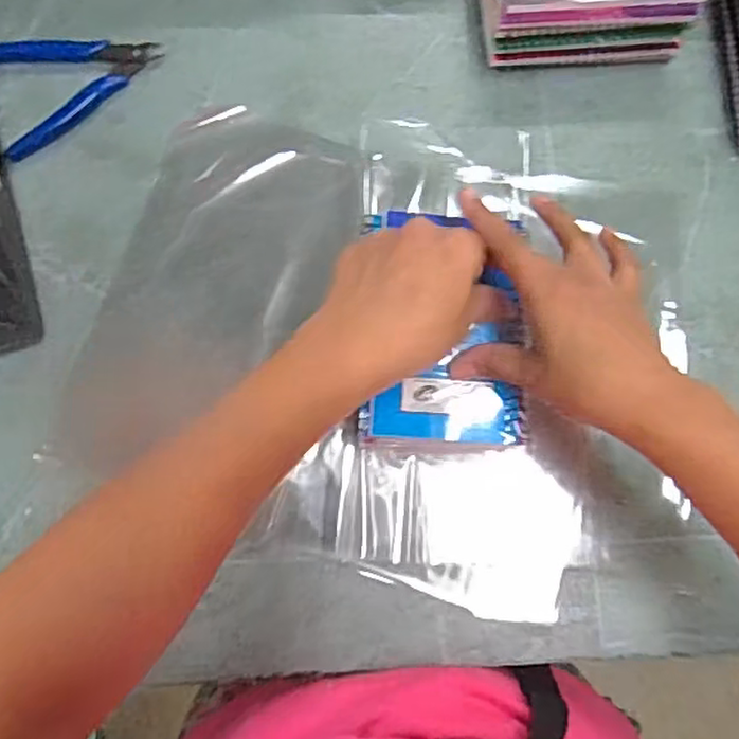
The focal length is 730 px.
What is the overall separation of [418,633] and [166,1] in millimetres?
458

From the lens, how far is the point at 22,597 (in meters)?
0.278

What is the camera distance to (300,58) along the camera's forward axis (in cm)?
50.0

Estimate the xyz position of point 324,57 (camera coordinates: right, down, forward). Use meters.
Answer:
(-0.032, -0.225, 0.501)

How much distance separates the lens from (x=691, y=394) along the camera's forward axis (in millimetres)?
332

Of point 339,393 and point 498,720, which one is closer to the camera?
point 339,393

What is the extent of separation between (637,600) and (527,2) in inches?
14.81

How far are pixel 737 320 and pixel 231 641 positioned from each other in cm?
37.3

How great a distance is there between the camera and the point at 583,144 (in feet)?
1.577

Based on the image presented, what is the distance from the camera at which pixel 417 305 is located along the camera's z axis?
326 mm

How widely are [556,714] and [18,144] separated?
47.6cm

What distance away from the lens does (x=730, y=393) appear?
0.462 meters

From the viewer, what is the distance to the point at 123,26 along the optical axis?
1.642 ft

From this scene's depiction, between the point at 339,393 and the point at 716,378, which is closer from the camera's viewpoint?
the point at 339,393

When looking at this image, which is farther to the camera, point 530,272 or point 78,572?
point 530,272

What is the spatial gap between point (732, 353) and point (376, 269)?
26.7 centimetres

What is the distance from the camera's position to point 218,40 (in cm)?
50.0

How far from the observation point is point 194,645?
43.3 centimetres

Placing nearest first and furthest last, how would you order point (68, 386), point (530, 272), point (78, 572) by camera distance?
1. point (78, 572)
2. point (530, 272)
3. point (68, 386)

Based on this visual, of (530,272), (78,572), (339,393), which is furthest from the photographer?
(530,272)

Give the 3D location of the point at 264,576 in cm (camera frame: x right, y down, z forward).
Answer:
(-6.1, 12.0, 44.6)

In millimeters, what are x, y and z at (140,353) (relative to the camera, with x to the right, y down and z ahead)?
(-145, -13, 467)

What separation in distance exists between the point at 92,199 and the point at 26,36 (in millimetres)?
136
